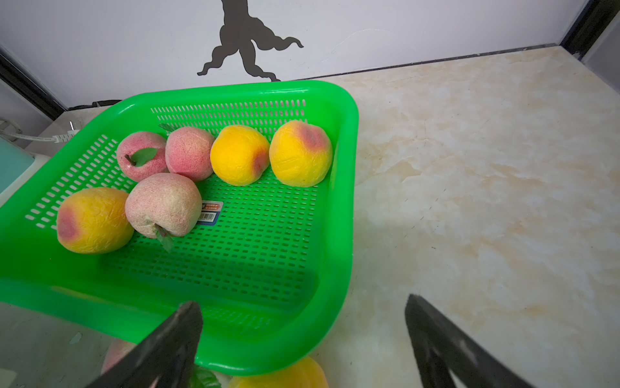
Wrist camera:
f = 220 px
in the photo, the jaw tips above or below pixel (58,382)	above
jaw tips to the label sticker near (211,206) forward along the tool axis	20 cm
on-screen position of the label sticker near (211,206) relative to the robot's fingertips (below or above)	above
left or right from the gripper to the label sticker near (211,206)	left
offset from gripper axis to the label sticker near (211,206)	13 cm to the left, 7 cm down
